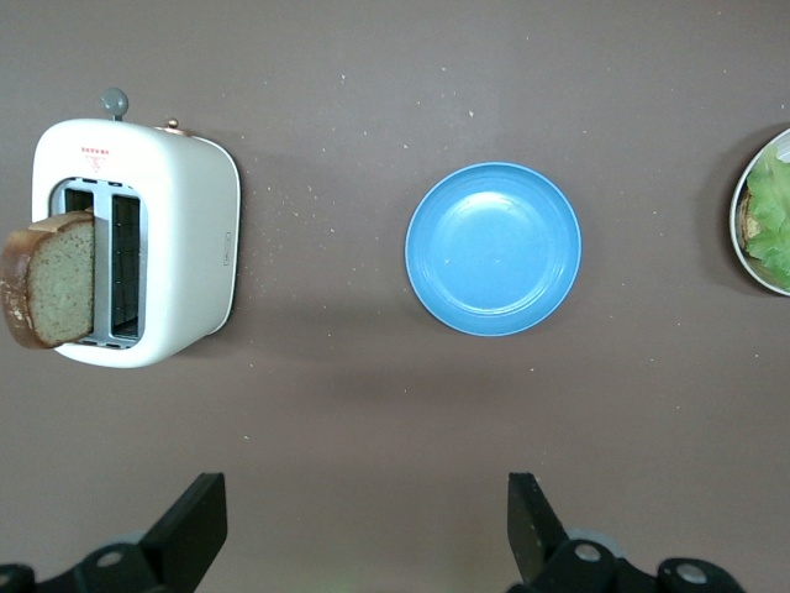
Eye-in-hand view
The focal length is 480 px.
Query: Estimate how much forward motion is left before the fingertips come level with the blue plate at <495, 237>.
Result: 40.3 cm.
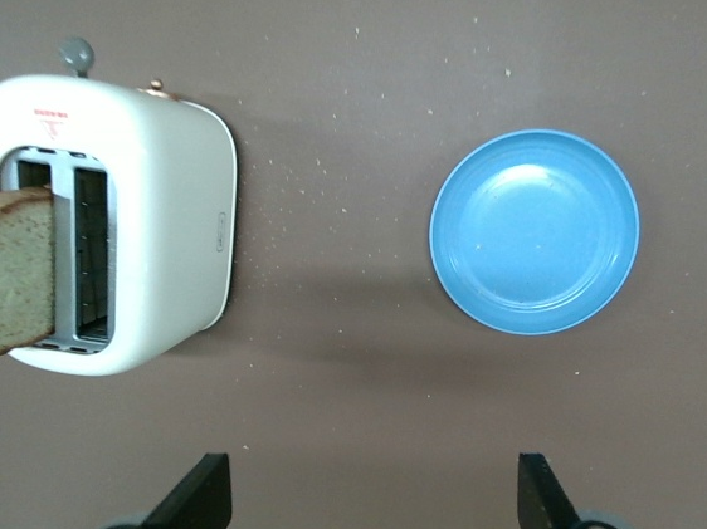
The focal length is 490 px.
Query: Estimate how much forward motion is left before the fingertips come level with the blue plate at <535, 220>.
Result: 32.6 cm.
